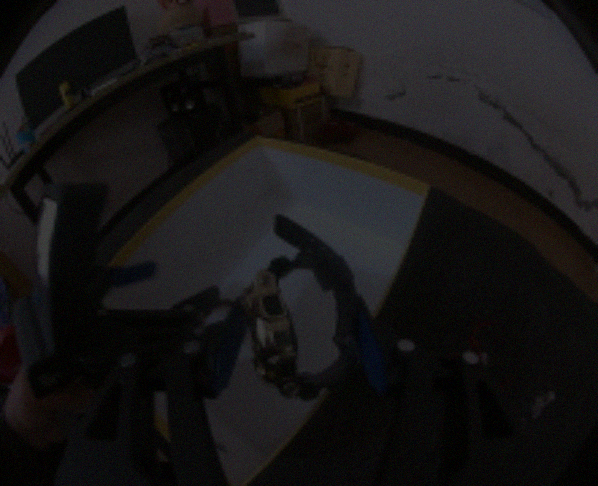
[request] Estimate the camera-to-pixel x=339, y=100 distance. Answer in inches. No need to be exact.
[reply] roughly 56in
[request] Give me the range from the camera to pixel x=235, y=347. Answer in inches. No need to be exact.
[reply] roughly 4in
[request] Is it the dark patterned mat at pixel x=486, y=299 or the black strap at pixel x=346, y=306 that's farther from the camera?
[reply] the dark patterned mat
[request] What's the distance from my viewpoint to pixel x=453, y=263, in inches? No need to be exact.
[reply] roughly 10in
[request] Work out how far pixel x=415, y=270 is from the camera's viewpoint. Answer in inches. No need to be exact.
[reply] roughly 10in
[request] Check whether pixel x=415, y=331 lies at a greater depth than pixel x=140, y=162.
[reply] nope
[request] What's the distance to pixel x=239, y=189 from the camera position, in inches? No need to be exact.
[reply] roughly 12in
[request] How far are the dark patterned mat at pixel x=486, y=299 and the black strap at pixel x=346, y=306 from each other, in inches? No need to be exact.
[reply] roughly 10in
